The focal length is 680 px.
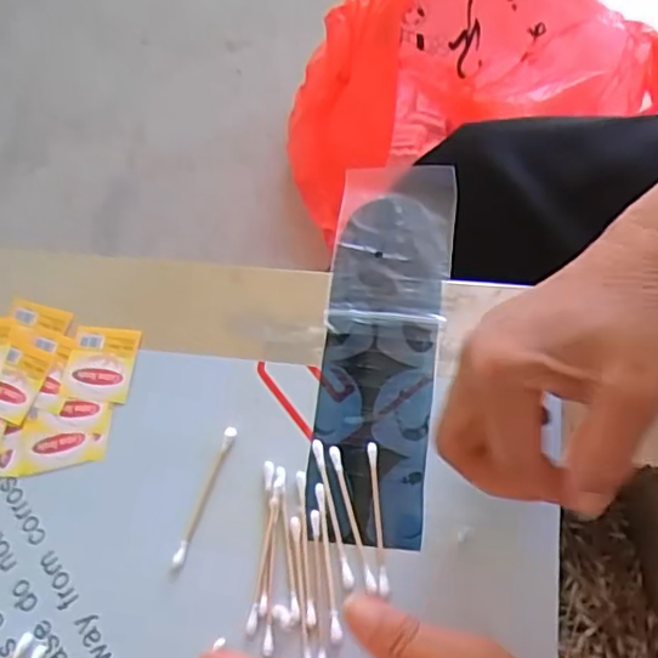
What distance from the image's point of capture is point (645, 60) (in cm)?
66.2

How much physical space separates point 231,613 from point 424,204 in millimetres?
244

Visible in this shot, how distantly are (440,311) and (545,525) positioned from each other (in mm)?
122

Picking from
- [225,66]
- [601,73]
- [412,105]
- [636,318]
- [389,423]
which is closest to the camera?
[636,318]

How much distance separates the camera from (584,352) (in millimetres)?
249

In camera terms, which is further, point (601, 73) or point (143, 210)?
point (143, 210)

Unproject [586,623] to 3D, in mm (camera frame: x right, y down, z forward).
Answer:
(248, 283, 657)

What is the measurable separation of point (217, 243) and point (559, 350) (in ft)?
2.637

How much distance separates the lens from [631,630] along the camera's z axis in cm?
66.0

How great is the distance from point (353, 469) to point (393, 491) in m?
0.023

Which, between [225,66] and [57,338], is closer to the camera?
[57,338]

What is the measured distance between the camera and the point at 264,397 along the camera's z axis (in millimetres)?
370

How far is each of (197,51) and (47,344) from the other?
0.827m

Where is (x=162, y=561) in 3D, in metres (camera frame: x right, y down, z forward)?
(-0.083, 0.116, 0.342)

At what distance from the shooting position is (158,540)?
0.347 meters

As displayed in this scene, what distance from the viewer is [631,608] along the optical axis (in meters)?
0.670

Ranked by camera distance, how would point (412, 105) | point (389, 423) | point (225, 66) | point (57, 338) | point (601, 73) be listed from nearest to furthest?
point (389, 423)
point (57, 338)
point (601, 73)
point (412, 105)
point (225, 66)

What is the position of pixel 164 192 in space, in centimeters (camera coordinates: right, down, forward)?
(-24.2, -20.1, 100.7)

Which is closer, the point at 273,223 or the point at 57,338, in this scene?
the point at 57,338

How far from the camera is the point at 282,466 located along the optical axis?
1.157ft

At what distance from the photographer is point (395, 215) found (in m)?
0.400

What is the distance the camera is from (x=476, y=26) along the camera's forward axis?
842 millimetres

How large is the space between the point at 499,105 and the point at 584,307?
514mm
